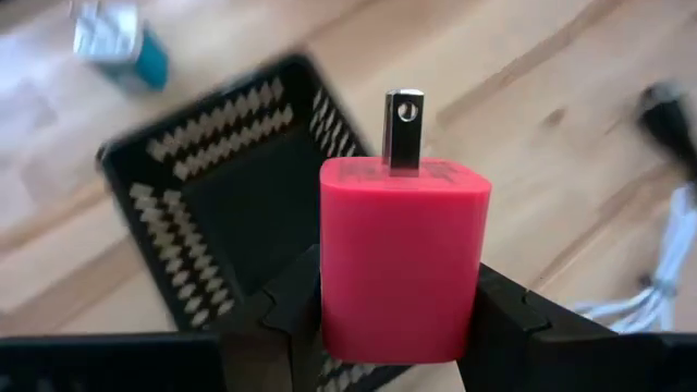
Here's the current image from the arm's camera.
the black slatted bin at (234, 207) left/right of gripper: left
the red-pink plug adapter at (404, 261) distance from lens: 7.2 cm
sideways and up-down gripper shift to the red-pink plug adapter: right by 0.1 cm, then up by 1.9 cm
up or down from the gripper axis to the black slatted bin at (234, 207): down
